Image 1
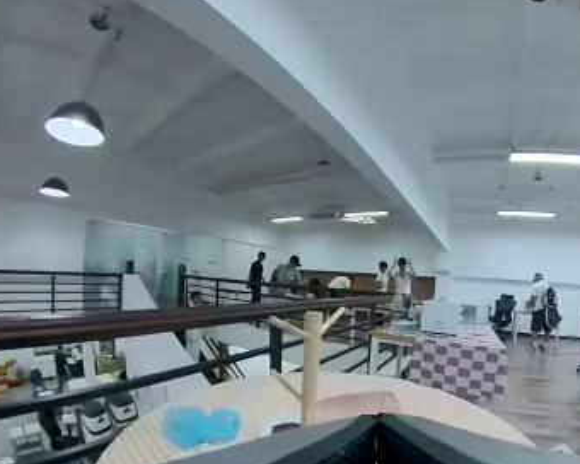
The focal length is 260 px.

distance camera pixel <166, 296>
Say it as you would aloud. Six hundred sixty-one centimetres.
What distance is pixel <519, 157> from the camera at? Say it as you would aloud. Two hundred forty centimetres.
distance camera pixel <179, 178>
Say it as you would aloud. Six hundred eighty-four centimetres.
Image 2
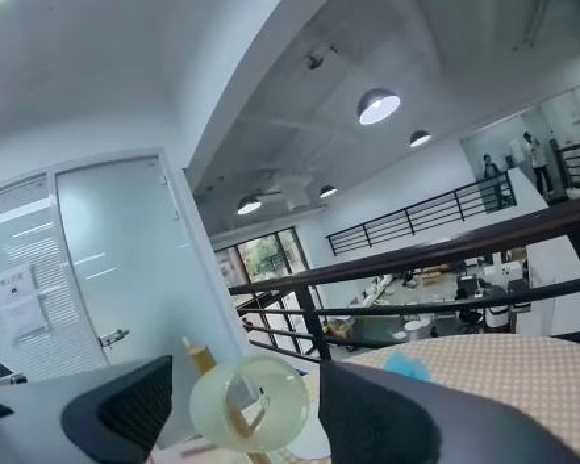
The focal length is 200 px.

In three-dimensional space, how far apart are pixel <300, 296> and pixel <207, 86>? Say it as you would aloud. One hundred fifty-four centimetres.
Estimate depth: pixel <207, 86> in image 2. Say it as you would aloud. One hundred nineteen centimetres.
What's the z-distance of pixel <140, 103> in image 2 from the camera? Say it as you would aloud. One hundred fifty centimetres.
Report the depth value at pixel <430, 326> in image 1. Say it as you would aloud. One hundred sixty-eight centimetres.
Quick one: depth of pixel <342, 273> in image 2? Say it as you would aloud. Ninety-one centimetres.
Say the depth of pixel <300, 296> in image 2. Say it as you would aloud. One hundred thirteen centimetres.
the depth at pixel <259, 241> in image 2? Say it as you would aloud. Six hundred fifty-four centimetres.
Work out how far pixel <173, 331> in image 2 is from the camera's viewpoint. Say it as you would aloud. One hundred seventeen centimetres.
